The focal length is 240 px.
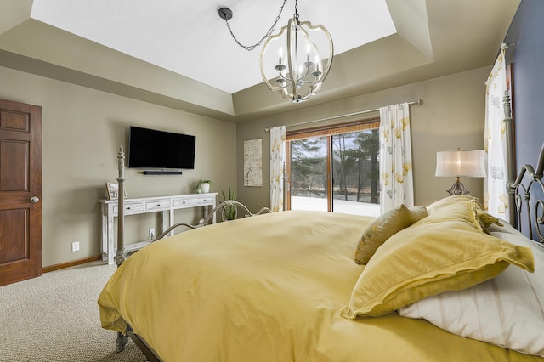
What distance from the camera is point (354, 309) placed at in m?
0.79

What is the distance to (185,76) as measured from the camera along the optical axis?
394 centimetres

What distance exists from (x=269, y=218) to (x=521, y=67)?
2309 mm

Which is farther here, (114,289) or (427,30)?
(427,30)

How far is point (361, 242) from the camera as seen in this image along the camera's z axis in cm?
131

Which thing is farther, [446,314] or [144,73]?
[144,73]

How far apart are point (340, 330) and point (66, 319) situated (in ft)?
8.43

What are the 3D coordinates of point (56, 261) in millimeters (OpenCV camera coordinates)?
(-2924, 1090, 3281)

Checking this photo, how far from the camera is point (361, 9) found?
2.43m

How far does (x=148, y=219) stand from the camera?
4195 mm

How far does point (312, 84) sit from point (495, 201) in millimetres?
2132

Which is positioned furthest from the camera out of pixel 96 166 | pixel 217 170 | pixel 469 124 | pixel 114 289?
pixel 217 170

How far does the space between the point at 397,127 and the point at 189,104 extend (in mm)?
3393

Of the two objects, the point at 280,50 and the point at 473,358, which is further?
the point at 280,50

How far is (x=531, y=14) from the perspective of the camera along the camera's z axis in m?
1.60

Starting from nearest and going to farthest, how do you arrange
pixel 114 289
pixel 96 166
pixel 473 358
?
1. pixel 473 358
2. pixel 114 289
3. pixel 96 166

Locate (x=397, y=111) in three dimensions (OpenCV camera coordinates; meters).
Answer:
(1.81, -1.00, 3.49)

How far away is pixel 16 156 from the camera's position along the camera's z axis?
2887 millimetres

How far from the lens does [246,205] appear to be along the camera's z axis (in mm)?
5500

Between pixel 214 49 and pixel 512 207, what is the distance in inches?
137

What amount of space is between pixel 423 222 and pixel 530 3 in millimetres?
1770

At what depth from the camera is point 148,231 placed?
420 cm

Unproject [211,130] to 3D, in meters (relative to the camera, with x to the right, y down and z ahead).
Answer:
(-1.30, -1.08, 5.16)
